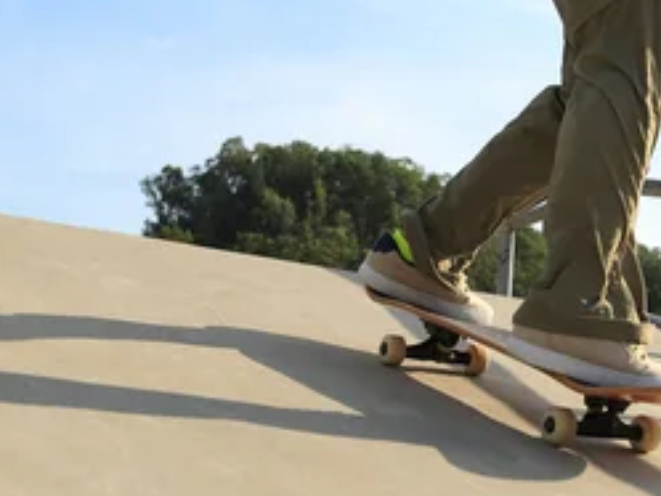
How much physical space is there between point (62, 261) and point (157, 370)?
3.92ft

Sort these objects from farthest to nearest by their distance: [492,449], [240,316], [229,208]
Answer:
[229,208], [240,316], [492,449]

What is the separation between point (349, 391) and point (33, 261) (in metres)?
1.24

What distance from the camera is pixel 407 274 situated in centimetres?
306

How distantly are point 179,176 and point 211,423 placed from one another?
54585 mm

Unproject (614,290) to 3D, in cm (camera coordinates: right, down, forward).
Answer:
(59, 9, 254)

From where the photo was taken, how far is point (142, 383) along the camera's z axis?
2388 millimetres

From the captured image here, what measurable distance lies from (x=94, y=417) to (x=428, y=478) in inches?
21.6

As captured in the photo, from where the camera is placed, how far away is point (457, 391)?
289 cm

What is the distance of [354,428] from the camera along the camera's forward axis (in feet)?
7.57

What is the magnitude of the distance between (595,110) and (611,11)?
0.21m

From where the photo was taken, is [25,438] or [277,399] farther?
[277,399]

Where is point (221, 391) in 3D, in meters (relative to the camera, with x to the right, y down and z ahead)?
(-0.21, 0.27, 2.44)

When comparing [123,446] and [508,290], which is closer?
[123,446]

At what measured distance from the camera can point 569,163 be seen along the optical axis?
2484mm

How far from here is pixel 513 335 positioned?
2.56m

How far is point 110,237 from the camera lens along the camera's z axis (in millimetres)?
4322

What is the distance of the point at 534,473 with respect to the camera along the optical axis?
2244 mm

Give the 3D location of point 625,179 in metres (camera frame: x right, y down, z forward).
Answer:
(0.59, -0.14, 2.46)

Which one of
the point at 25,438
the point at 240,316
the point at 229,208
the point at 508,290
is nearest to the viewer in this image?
the point at 25,438

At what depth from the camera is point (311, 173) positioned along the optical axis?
175ft

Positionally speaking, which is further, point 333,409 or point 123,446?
point 333,409

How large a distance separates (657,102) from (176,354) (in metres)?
1.13
